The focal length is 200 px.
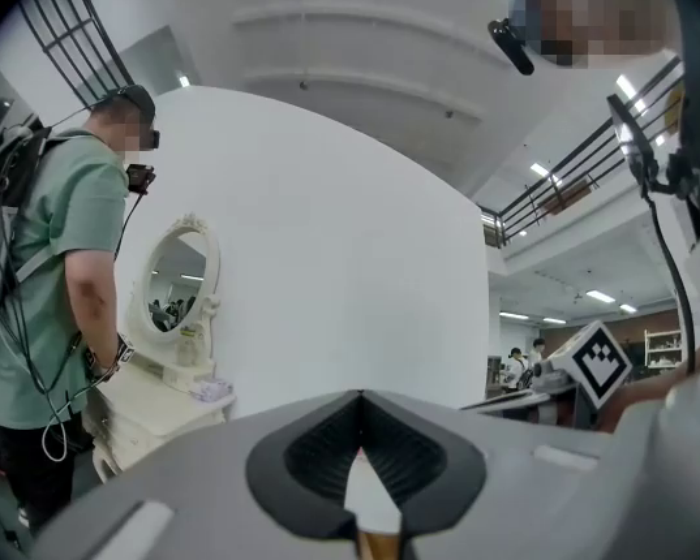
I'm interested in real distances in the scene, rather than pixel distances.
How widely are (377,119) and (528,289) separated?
497.3cm

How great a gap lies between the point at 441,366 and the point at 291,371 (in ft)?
2.23

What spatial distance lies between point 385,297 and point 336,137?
111.6cm

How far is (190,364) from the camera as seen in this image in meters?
0.68

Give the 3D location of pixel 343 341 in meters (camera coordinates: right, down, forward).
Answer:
(-0.030, 0.266, 0.817)

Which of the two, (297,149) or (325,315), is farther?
(297,149)

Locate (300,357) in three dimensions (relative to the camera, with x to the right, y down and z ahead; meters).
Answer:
(-0.213, 0.327, 0.786)

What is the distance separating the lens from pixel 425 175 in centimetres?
114.5

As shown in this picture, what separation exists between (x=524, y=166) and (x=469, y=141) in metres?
1.69

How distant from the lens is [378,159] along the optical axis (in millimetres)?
1151

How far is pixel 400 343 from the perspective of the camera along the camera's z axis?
0.83m

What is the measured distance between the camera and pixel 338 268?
0.91m

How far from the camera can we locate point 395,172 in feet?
3.70

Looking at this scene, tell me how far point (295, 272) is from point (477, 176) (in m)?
4.90

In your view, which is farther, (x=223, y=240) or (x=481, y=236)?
(x=481, y=236)

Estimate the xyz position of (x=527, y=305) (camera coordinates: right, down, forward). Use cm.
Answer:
(462.1, 57.3, 402.0)

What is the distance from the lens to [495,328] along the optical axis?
3625mm

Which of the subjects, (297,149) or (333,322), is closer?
(333,322)

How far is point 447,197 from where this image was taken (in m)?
1.11

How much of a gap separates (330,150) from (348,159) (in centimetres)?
14.0

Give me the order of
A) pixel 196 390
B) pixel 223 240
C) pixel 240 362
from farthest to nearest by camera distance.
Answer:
pixel 223 240
pixel 240 362
pixel 196 390

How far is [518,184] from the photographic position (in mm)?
4233

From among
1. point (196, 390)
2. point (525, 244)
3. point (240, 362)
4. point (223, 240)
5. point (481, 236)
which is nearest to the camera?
point (196, 390)
